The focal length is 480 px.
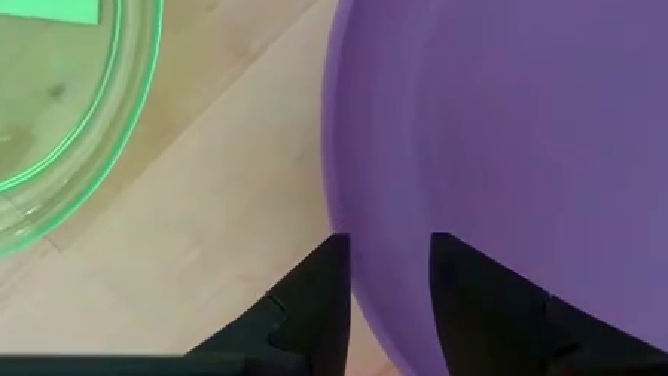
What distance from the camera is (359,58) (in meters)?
0.125

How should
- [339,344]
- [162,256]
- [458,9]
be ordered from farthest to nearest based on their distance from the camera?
[162,256]
[458,9]
[339,344]

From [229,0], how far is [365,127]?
0.166 ft

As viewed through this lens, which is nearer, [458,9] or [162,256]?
[458,9]

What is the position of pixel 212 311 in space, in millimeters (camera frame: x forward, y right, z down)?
(151, -38, 38)

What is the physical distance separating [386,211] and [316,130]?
0.099 ft

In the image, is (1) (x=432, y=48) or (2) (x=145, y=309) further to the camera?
(2) (x=145, y=309)

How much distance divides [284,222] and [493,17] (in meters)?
0.080

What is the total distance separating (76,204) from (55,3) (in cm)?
5.8

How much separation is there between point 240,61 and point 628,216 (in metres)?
0.116

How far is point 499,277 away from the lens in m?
0.081

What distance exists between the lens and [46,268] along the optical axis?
0.152 metres

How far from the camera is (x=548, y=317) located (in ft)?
0.220

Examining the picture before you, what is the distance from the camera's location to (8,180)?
146 millimetres

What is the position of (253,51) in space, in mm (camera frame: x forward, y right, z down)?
(133, -22, -38)

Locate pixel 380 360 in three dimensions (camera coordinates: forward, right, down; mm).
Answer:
(148, 14, 53)

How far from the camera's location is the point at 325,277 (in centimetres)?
8.1

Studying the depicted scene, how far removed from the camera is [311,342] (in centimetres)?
6.1

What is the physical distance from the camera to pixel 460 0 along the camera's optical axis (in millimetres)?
123

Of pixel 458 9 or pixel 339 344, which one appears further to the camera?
pixel 458 9

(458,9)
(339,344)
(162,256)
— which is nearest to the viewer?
(339,344)

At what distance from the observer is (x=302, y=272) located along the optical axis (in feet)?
0.274

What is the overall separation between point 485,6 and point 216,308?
117mm
